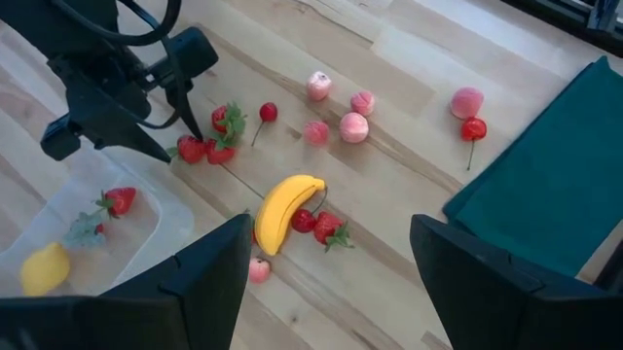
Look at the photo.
Q: is it lined up with the strawberry at (304, 220) within 50 mm or not
[1] No
[2] Yes
A: [1] No
Q: Compared with the jaws, is the banana at (299, 186) on the left or the right?
[1] right
[2] left
A: [2] left
Q: Forward distance along the gripper's pointing direction, fingertips to the banana at (299, 186)?
[1] 106 mm
[2] 213 mm
[3] 27 mm
[4] 53 mm
A: [2] 213 mm
Q: Given the gripper's current pointing direction, how far ahead of the fingertips is the strawberry at (304, 220)?
[1] 199 mm
[2] 123 mm
A: [1] 199 mm
